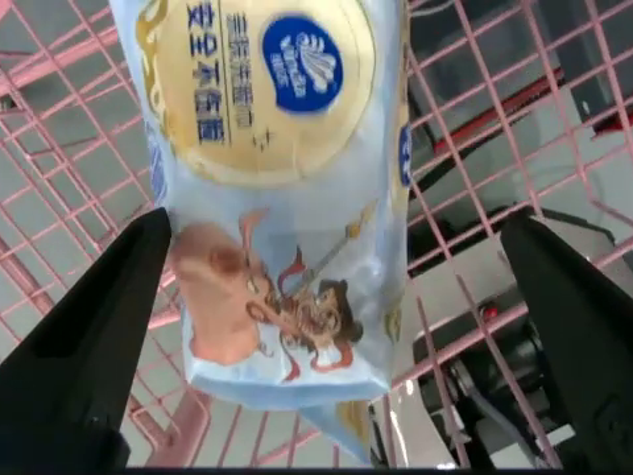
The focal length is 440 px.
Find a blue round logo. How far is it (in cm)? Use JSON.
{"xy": [302, 57], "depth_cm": 9.9}
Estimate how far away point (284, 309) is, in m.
0.120
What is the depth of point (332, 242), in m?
0.116
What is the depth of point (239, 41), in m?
0.099
